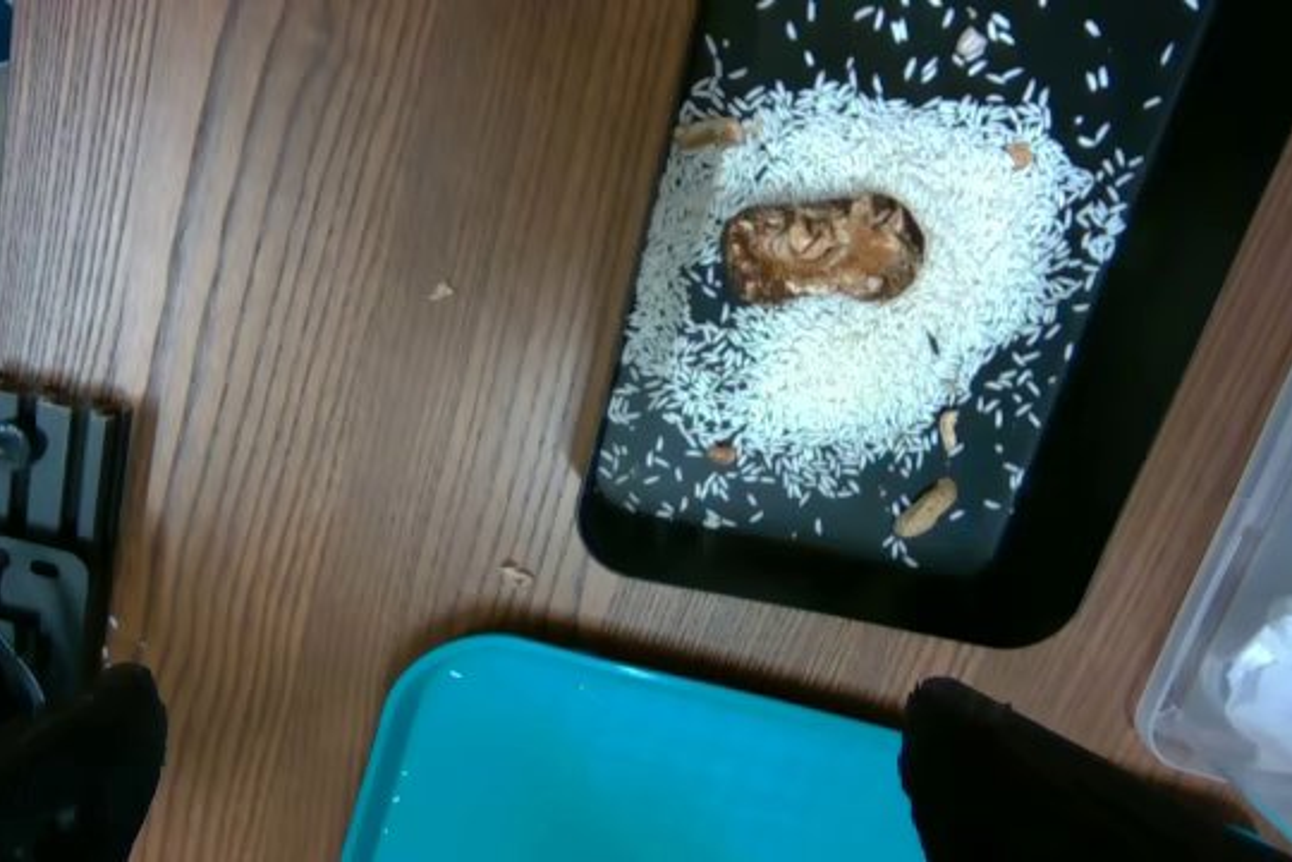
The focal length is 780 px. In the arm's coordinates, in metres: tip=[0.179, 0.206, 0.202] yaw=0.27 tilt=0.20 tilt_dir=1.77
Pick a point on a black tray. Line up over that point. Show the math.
Black tray: at (998, 595)
Where the gripper would land: (527, 380)
Offset right in the picture ~ 0.188 m
Offset up in the picture ~ -0.081 m
Picture right, in the arm's axes = (cos(yaw), sin(yaw)) = (cos(0.27), sin(0.27)) = (0.964, 0.267)
Picture up, in the arm's axes = (-sin(yaw), cos(yaw)) = (-0.267, 0.964)
Move = offset right * picture right + offset up * picture up = 0.188 * (0.964, 0.267) + (-0.081) * (-0.267, 0.964) = (0.203, -0.028) m
New position = tip + move = (0.179, 0.206) + (0.203, -0.028) = (0.382, 0.178) m
Length of the move = sqrt(0.203**2 + (-0.028)**2) = 0.205 m
Lined up before the move (within 0.02 m)? 0.205 >= 0.02, so no
